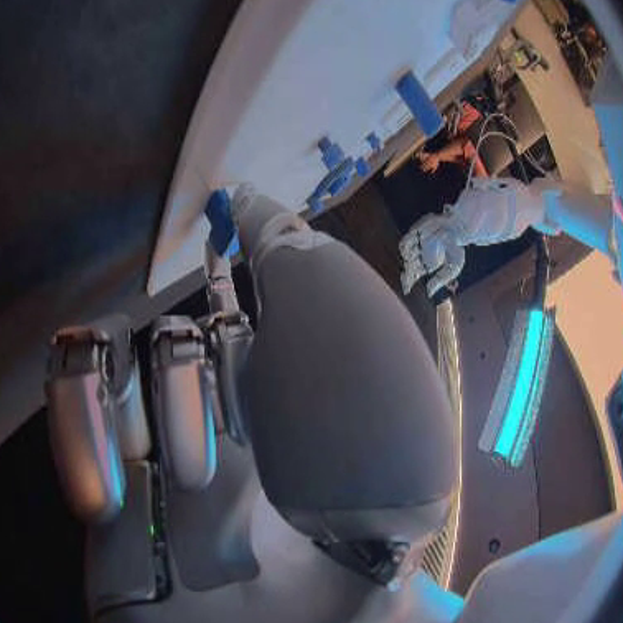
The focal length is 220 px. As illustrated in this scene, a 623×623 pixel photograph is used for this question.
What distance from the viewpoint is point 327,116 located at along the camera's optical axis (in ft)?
0.324

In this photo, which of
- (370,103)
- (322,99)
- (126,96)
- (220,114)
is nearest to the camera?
(126,96)

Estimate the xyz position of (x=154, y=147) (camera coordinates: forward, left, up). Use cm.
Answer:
(5.8, 5.5, 4.8)

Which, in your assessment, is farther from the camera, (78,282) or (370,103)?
(370,103)

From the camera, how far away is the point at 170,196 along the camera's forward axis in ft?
0.270

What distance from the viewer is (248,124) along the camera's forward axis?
0.064 metres

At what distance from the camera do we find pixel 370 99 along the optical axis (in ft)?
0.379

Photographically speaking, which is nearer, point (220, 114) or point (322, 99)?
point (220, 114)

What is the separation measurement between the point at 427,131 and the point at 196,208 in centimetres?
15.1

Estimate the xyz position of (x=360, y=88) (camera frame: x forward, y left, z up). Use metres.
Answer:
(0.093, -0.029, 0.091)

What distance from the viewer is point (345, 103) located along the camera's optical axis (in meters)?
0.098

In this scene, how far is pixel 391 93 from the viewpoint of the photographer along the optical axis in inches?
4.96

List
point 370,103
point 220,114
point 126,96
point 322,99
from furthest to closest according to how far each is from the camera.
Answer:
point 370,103, point 322,99, point 220,114, point 126,96

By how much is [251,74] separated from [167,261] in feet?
0.373

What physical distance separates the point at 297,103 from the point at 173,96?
0.152ft

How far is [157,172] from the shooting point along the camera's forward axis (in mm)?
68

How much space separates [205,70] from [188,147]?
2.6cm

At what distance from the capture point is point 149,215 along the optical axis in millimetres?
84

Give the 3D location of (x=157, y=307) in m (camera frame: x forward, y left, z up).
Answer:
(0.194, 0.158, 0.002)

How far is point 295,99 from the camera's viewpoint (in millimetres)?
69

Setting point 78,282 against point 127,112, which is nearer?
point 127,112

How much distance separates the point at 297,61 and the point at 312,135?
58 millimetres

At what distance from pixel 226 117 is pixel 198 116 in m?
0.012
